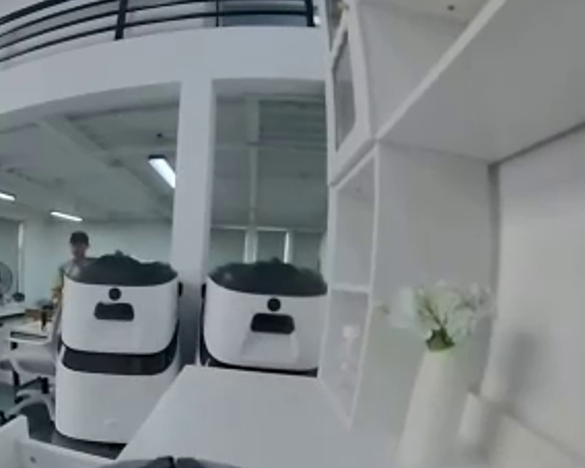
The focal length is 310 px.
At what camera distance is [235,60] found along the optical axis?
2.069m

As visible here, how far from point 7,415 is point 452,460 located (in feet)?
7.346

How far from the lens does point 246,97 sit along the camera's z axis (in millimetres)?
2413

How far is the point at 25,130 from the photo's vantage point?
2.440 meters

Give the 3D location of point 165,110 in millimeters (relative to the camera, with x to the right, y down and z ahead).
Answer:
(-1107, -1210, 2739)

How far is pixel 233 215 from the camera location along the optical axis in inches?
178.56

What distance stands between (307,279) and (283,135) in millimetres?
2377

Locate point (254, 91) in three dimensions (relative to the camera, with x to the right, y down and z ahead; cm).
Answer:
(-22.8, -102.6, 223.1)

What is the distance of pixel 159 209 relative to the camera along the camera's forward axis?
14.913ft

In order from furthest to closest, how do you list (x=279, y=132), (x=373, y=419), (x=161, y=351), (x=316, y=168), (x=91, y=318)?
(x=316, y=168) > (x=279, y=132) > (x=161, y=351) > (x=91, y=318) > (x=373, y=419)

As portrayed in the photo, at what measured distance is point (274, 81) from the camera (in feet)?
6.975

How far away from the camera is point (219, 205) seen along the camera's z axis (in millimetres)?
4522

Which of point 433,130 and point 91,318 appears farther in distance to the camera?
point 91,318

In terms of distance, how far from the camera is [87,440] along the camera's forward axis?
35.78 inches

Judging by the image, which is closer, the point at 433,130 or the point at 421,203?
the point at 433,130

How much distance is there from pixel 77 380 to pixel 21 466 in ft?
2.686

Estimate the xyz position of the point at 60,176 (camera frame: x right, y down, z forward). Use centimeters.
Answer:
(-330.9, -103.9, 378.6)

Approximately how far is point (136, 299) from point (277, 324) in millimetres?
572

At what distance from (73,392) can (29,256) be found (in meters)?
4.622

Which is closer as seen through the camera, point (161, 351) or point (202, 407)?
point (202, 407)

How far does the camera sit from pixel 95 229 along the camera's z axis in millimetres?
4495

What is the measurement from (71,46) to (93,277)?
95.07 inches

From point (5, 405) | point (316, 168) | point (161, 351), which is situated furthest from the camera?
point (316, 168)
